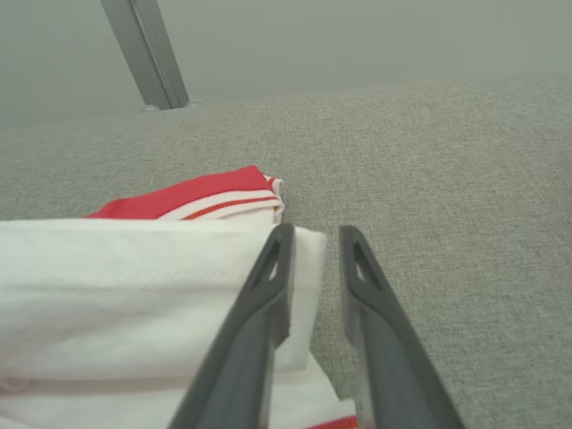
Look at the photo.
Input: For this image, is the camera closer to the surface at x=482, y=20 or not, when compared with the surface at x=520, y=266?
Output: no
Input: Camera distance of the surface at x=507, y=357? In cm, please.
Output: approximately 13.4 cm
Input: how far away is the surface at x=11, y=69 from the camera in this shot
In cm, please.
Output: approximately 58.3 cm
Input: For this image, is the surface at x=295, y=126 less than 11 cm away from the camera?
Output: no
